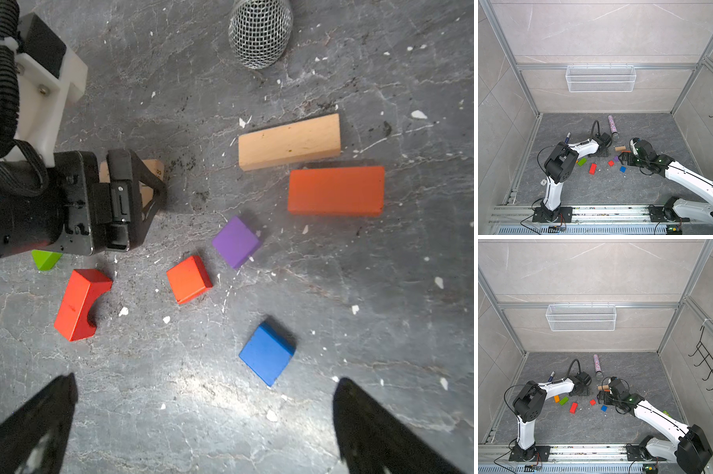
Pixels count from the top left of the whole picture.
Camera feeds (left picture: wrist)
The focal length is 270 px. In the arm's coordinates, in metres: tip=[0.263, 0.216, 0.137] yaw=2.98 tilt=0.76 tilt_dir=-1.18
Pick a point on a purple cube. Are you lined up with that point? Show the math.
Purple cube: at (236, 242)
Spot straight below the gripper: (269, 334)
Offset right in the image ≈ -0.023 m
Offset up in the image ≈ 0.065 m
Image right, in the arm's axes = (cos(yaw), sin(yaw)) = (cos(2.98), sin(2.98)) = (-0.987, 0.161)
Image up, in the arm's axes = (-sin(yaw), cos(yaw)) = (-0.161, -0.987)
Move = offset right × image right + offset up × image up = -0.023 × (-0.987, 0.161) + 0.065 × (-0.161, -0.987) = (0.012, -0.068) m
Target = tip + move = (0.263, 0.216) + (0.012, -0.068) = (0.275, 0.148) m
Distance to move = √(0.012² + (-0.068)²) = 0.069 m
Lined up (within 0.02 m)? 0.069 ≥ 0.02, so no
